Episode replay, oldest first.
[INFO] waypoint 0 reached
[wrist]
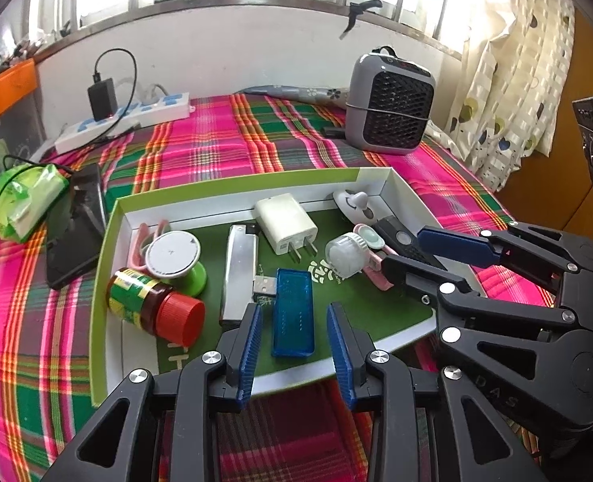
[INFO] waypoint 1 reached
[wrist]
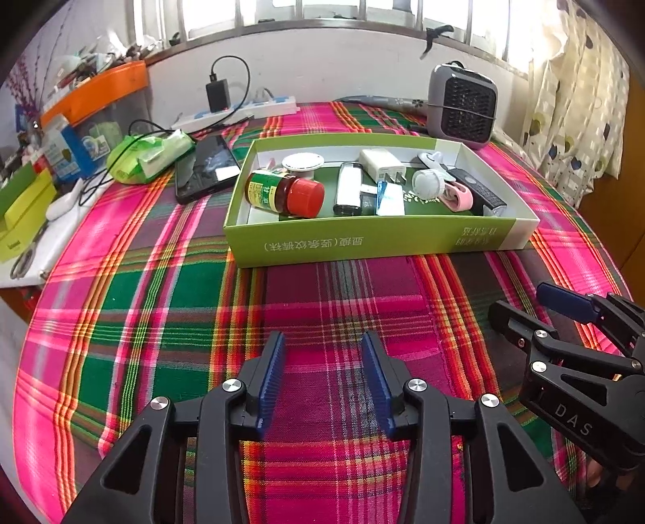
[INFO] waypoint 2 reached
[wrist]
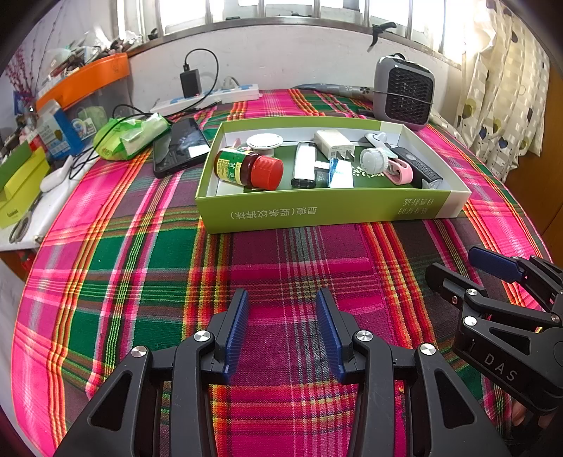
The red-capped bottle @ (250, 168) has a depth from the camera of 16.6 centimetres.
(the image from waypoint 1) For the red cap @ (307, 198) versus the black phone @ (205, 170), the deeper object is the black phone.
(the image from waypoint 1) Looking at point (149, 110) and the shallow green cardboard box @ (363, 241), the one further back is point (149, 110).
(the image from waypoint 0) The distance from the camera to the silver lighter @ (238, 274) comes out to 15.0 centimetres.
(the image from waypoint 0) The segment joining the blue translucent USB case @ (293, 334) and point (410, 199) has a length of 15.2 centimetres.
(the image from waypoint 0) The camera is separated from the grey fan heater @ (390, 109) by 25.0 centimetres.
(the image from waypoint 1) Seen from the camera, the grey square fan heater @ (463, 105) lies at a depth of 25.6 centimetres.
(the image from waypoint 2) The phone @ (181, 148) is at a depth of 23.8 centimetres.
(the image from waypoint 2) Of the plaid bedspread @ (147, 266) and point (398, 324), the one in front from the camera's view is point (398, 324).
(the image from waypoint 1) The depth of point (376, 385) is 8.5 centimetres.
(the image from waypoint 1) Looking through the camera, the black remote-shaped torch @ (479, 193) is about 18.0 centimetres away.
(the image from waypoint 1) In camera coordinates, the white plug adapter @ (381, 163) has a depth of 20.8 centimetres.
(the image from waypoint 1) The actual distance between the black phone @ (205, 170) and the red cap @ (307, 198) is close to 15.5 centimetres.
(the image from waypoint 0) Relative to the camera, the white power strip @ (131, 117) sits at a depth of 28.6 centimetres.
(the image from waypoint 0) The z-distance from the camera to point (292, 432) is 10.3 centimetres.
